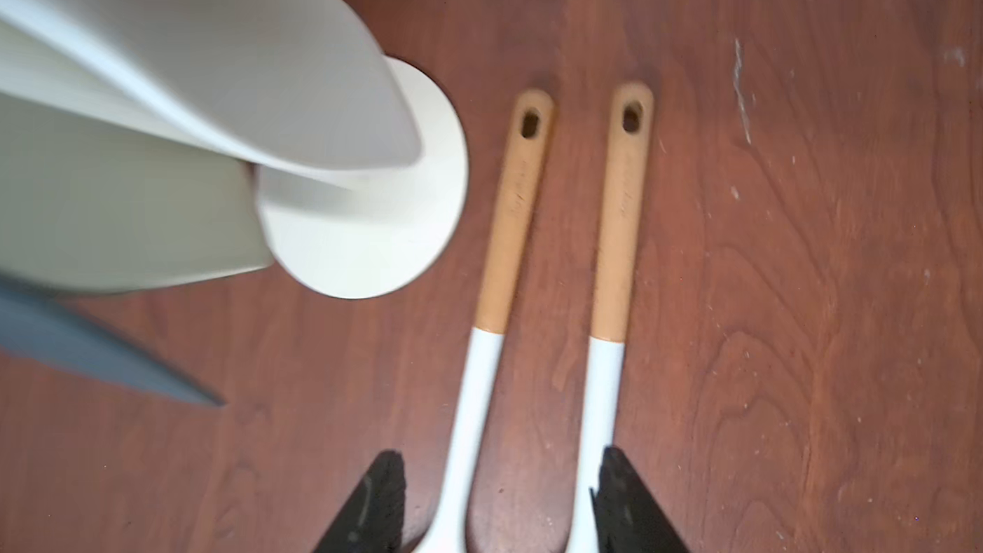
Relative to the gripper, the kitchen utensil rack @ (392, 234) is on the left.
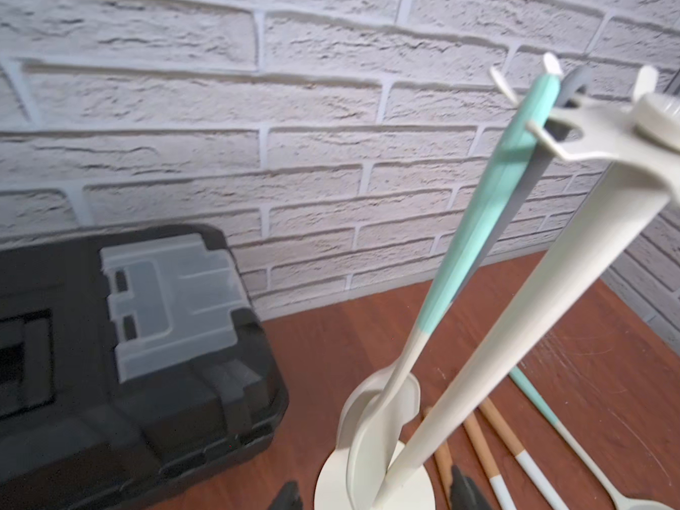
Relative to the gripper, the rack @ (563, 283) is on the right.
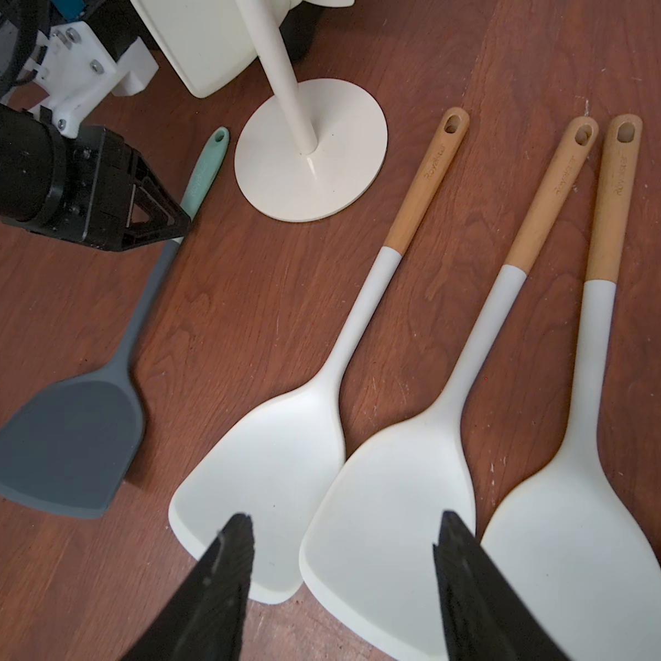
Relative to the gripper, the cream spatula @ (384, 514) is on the right.
